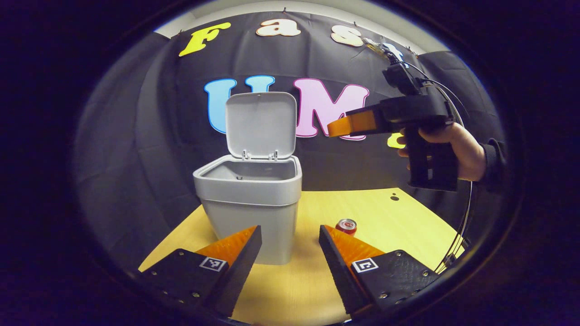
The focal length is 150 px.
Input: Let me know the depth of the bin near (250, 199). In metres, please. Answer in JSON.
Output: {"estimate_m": 0.215}
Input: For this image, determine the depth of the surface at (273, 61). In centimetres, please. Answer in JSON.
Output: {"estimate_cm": 48.7}
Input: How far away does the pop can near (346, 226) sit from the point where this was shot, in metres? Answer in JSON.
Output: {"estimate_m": 0.351}
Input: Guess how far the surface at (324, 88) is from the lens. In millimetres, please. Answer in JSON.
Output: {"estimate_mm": 542}
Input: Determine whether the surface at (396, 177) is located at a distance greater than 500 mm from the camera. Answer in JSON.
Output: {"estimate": true}
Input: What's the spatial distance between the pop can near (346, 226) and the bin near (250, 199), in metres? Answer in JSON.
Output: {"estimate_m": 0.287}
